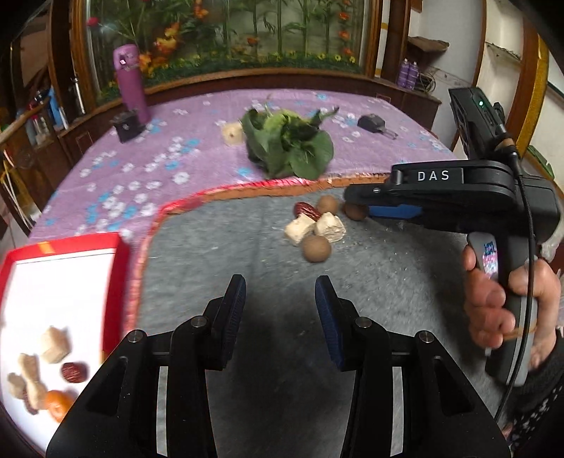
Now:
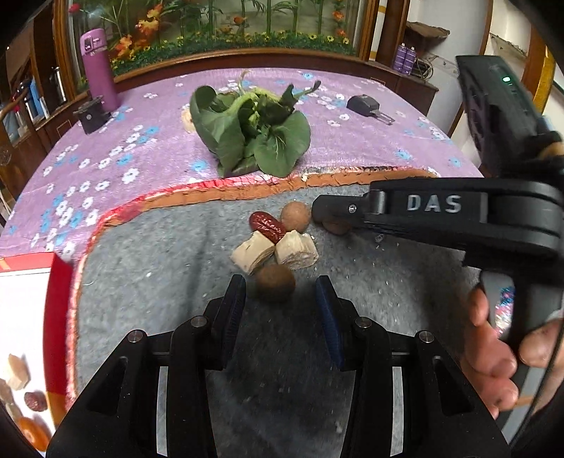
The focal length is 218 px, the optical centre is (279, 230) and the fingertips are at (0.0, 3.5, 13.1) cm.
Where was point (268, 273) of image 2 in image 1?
[312, 241]
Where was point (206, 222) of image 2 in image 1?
[260, 210]
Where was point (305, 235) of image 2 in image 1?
[336, 217]
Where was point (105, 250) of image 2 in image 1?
[171, 231]
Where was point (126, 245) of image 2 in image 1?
[193, 226]
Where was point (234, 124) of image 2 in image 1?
[276, 139]
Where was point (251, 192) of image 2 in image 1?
[291, 190]
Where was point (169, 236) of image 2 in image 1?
[230, 220]
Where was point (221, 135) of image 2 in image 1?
[267, 148]
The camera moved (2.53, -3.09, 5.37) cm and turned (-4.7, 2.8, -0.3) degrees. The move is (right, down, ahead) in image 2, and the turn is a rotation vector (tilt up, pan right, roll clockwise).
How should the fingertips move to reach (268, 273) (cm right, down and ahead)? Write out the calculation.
Match in image 1: (312, 241)
Lens distortion: small
Without the rotation = (312, 241) rotated by (4.7, -2.8, 0.3) degrees = (301, 223)
Shift in y = 223 - 273 = -50 px
Pixels from centre = 223 - 230 = -7 px
Depth = (focal length · move down - pixels from centre · move ahead) / shift = (218 · (-3.09) - (-7) · 5.37) / (-50) = (-673.62 - (-37.59)) / (-50) = -636.03 / (-50) = 12.7 cm
Right of the camera = (x - centre x) · depth / focal length = (268 - 279) · 12.7 / 218 = -0.6 cm
Down from the camera = (y - centre y) · depth / focal length = (273 - 230) · 12.7 / 218 = 2.5 cm
From the fingertips = (right, down, depth) - fingertips = (-0.6, 2.5, 12.7) - (0.0, 3.5, 13.1) = (-0.6, -1.0, -0.4) cm
Is that point where the fingertips would close? yes
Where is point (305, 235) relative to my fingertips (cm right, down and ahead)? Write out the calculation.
Match in image 1: (336, 217)
Lens distortion: small
Without the rotation = (336, 217) rotated by (4.7, -2.8, 0.3) degrees = (325, 199)
Shift in y = 199 - 235 = -36 px
Pixels from centre = 199 - 230 = -31 px
Depth = (focal length · move down - pixels from centre · move ahead) / shift = (218 · (-3.09) - (-31) · 5.37) / (-36) = (-673.62 - (-166.47)) / (-36) = -507.15 / (-36) = 14.1 cm
Right of the camera = (x - centre x) · depth / focal length = (305 - 279) · 14.1 / 218 = 1.7 cm
Down from the camera = (y - centre y) · depth / focal length = (235 - 230) · 14.1 / 218 = 0.3 cm
From the fingertips = (right, down, depth) - fingertips = (1.7, 0.3, 14.1) - (0.0, 3.5, 13.1) = (1.7, -3.2, 1.0) cm
Is that point where the fingertips would close? no
